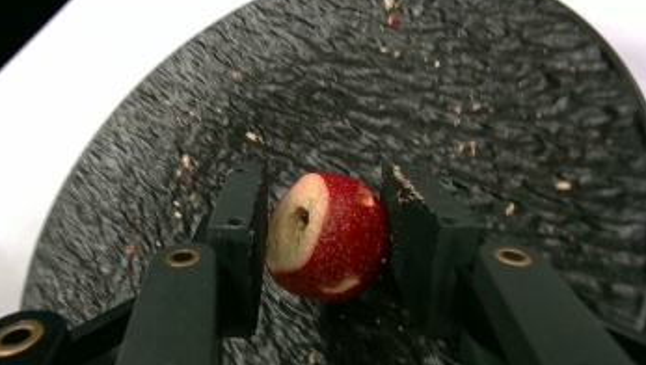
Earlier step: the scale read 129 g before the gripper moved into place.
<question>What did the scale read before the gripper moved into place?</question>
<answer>The scale read 129 g.</answer>
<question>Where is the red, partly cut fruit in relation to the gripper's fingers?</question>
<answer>The red fruit is between the two gripper fingers.</answer>
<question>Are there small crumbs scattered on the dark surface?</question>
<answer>Yes, there are.</answer>
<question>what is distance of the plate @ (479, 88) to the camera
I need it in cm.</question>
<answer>12.3</answer>
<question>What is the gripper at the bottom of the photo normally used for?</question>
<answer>It is used for grasping and holding objects.</answer>
